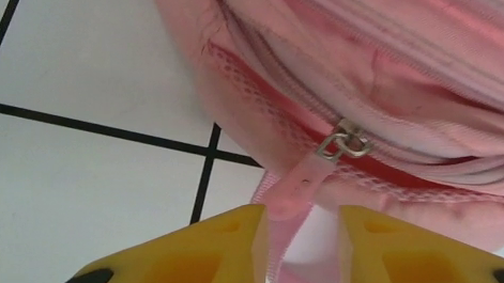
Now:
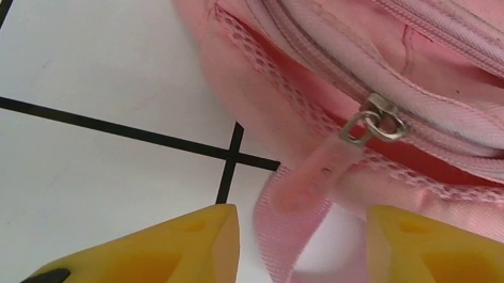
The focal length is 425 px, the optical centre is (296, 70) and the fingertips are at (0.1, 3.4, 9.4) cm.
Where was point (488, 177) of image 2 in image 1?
[438, 181]
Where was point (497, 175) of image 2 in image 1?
[444, 179]
